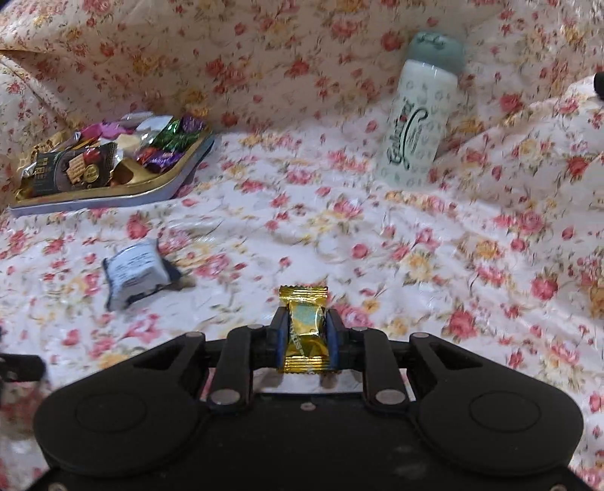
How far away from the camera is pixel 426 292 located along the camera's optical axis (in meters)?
0.191

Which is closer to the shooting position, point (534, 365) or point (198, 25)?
point (534, 365)

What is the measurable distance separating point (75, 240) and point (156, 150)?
133mm

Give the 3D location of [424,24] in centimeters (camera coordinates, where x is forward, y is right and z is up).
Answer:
(22.4, 12.9, 25.2)

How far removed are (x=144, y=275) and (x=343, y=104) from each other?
0.313m

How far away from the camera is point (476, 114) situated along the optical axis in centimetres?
26.8

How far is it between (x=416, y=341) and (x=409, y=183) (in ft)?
0.844

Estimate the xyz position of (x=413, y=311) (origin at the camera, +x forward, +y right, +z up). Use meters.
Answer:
(0.179, 0.070, -0.043)

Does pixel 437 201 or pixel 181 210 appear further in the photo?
pixel 437 201

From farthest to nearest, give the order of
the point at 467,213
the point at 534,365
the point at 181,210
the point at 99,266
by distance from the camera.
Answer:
the point at 467,213 → the point at 181,210 → the point at 99,266 → the point at 534,365

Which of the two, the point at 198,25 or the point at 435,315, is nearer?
the point at 435,315

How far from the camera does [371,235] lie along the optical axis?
233 millimetres

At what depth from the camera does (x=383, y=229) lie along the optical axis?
0.778 ft

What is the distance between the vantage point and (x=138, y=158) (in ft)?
0.839

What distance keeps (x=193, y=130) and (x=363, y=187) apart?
0.752 ft

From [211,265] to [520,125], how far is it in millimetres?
345

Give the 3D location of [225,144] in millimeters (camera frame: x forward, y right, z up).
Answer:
(363, -119, 145)

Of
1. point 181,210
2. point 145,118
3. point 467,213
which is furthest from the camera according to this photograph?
point 145,118

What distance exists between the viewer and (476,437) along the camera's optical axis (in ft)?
0.125

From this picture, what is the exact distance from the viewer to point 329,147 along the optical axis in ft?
1.221

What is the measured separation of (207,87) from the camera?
1.057ft

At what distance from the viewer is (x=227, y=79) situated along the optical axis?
1.026ft

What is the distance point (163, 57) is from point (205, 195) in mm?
222
